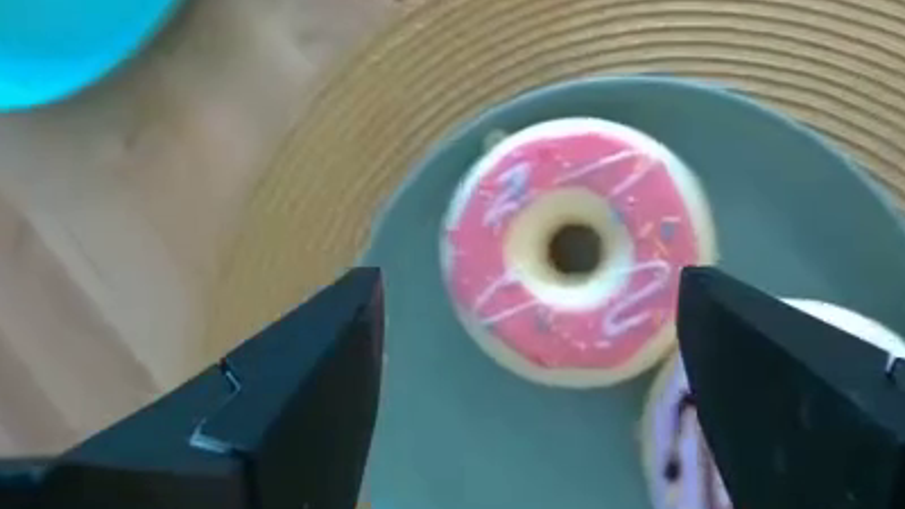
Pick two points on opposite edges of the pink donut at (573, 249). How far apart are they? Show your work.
Physical size ≈ 8.0 cm
Edge pixels: (517, 372), (628, 130)
Apparent size = √((628 - 517)² + (372 - 130)²) = 266 px
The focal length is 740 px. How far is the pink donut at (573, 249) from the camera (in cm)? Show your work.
Distance = focal length · physical size / apparent size = 740 · 8.0 / 266 = 22.3 cm
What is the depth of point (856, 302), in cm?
22.4
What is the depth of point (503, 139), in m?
0.24
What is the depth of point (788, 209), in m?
0.23
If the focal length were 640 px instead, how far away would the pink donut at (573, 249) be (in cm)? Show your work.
Distance = focal length · physical size / apparent size = 640 · 8.0 / 266 = 19.2 cm
